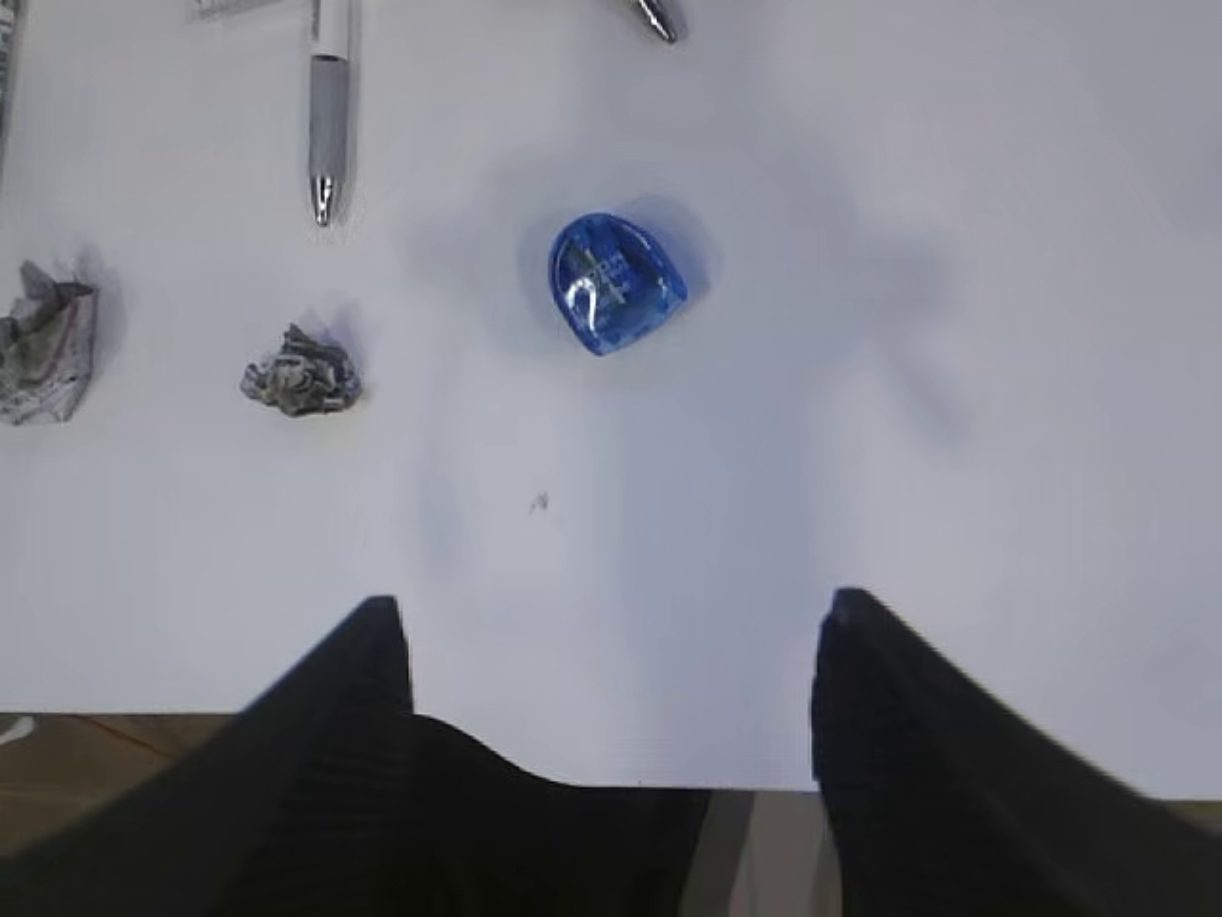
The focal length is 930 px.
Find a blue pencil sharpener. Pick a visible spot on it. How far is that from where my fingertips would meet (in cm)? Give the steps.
Where the fingertips would meet: pixel (604, 619), depth: about 12.1 cm
Blue pencil sharpener: pixel (617, 285), depth: about 28.5 cm
Ahead = object depth - fingertip depth = 28.5 - 12.1 = 16.4 cm
Right of the fingertips: about 0.2 cm
Down from the fingertips: about -6.7 cm
Total distance = sqrt(ahead^2 + right^2 + down^2) = sqrt(16.4^2 + 0.2^2 + (-6.7)^2) = 17.7 cm
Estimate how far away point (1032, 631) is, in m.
0.278
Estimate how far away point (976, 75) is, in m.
0.270
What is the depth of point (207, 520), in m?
0.348
